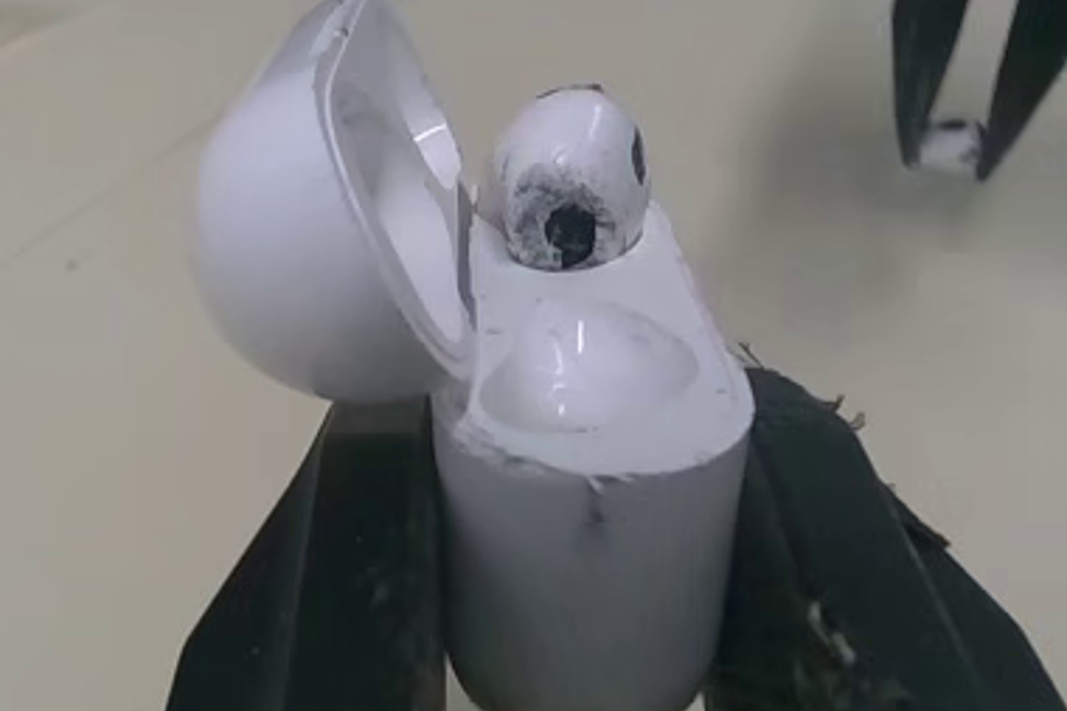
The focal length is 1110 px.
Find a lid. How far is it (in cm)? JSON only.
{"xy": [335, 212], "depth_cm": 6.7}
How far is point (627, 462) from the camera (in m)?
0.06
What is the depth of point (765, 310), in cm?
28.1
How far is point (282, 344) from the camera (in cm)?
7.2
